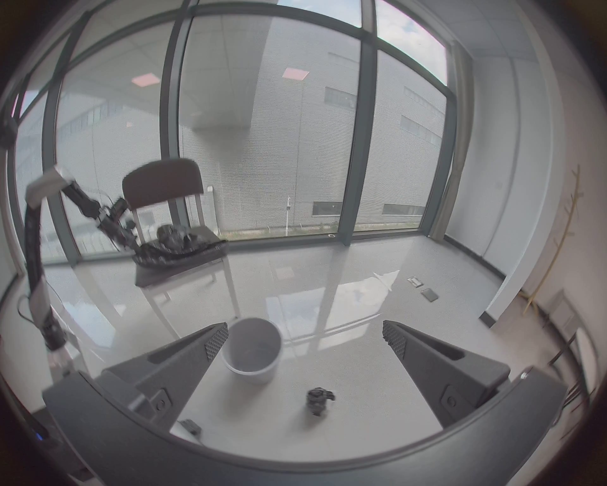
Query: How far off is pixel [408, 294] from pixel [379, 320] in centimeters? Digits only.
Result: 39.3
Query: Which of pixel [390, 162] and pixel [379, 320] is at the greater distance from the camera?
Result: pixel [390, 162]
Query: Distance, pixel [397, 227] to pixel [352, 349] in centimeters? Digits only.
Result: 178.5
